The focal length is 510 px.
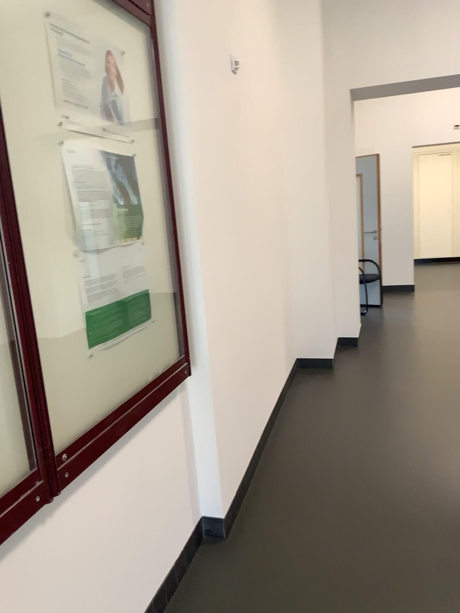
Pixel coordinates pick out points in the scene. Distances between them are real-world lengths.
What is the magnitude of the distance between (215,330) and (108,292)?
82 centimetres

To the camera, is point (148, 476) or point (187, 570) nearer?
point (148, 476)

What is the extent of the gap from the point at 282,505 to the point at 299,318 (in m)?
2.11

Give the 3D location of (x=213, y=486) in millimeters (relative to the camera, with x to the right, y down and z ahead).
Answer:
(-79, 807, 2270)

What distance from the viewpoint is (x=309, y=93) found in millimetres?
4121

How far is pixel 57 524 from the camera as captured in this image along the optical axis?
134 centimetres

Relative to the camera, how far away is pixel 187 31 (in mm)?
2051

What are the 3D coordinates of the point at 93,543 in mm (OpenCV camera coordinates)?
(-406, 706, 1509)

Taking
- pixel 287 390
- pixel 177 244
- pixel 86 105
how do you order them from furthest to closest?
1. pixel 287 390
2. pixel 177 244
3. pixel 86 105

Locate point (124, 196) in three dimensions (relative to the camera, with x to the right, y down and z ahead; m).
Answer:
(-0.35, -0.36, 1.68)

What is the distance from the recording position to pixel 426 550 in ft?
6.92

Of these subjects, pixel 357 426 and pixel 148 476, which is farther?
pixel 357 426

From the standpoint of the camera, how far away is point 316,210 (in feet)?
14.2

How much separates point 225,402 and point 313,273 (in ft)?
7.38

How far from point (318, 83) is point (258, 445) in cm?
294

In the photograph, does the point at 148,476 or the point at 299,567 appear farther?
the point at 299,567

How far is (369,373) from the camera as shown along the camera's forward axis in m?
4.29

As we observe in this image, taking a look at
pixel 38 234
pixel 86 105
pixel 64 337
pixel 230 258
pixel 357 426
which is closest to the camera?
pixel 38 234

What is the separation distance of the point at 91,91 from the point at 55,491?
1117mm

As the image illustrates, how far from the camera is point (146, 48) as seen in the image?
186 cm

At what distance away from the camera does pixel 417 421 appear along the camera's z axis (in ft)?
10.8

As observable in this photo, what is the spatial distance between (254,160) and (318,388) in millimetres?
1854

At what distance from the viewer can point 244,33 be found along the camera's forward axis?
2990mm
